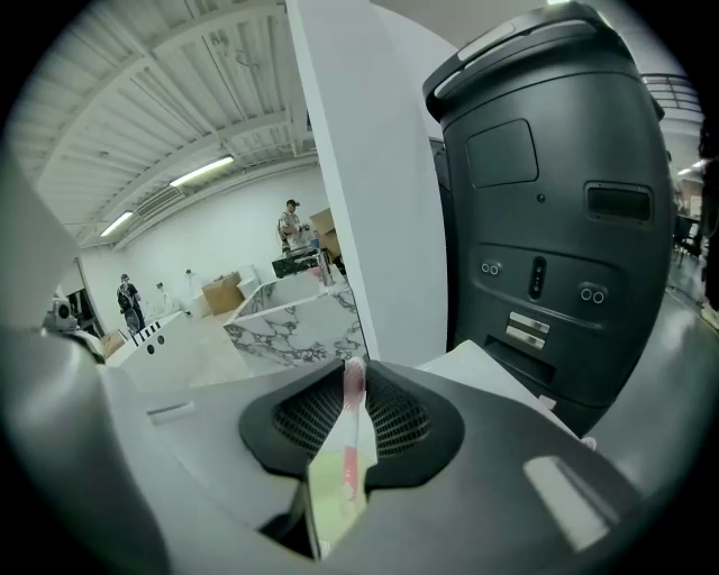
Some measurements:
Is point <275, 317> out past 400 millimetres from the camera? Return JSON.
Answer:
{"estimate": true}
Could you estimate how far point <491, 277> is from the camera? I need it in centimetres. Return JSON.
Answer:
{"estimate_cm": 35.7}
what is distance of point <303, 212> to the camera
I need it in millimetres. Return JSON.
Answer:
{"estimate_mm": 3606}
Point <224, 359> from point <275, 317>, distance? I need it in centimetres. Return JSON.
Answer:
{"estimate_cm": 202.7}
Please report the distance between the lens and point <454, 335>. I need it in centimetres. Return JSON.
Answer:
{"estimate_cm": 54.1}
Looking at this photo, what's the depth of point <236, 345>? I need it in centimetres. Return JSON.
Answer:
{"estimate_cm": 50.8}
